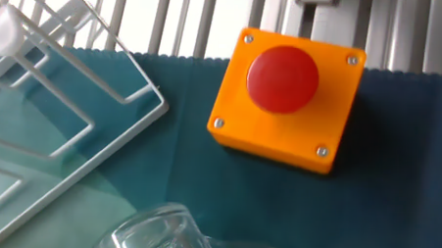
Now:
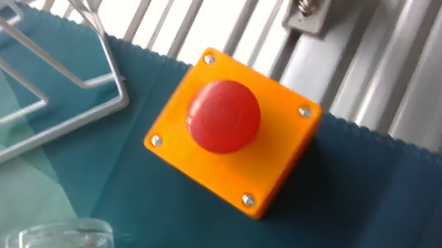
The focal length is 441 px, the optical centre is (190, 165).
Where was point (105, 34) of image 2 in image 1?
[130, 53]
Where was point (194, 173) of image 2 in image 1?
[264, 142]
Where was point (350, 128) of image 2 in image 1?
[385, 75]
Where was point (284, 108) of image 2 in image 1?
[331, 62]
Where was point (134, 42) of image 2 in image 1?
[160, 53]
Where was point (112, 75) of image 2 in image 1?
[149, 85]
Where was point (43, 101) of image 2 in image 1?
[90, 125]
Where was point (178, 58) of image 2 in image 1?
[205, 55]
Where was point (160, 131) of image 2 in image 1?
[220, 114]
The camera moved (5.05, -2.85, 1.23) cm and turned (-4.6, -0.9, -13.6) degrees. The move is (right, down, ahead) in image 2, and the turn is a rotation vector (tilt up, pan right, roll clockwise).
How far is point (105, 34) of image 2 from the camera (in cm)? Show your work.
Match in image 1: (130, 53)
Lens distortion: small
Without the rotation = (130, 53) rotated by (4.6, 0.9, 13.6) degrees = (168, 4)
Disparity in x = 168 − 105 = 63 px
Pixels from centre = 168 − 190 = -22 px
Depth = (focal length × move right − pixels from centre × move ahead) / disparity = (441 × 5.05 − (-22) × 1.23) / 63 = (2227.05 − (-27.06)) / 63 = 2254.11 / 63 = 35.8 cm
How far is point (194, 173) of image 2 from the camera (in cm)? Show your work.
Match in image 1: (264, 142)
Lens distortion: small
Without the rotation = (264, 142) rotated by (4.6, 0.9, 13.6) degrees = (279, 126)
Disparity in x = 279 − 194 = 85 px
Pixels from centre = 279 − 190 = 89 px
Depth = (focal length × move right − pixels from centre × move ahead) / disparity = (441 × 5.05 − 89 × 1.23) / 85 = (2227.05 − 109.47) / 85 = 2117.58 / 85 = 24.9 cm
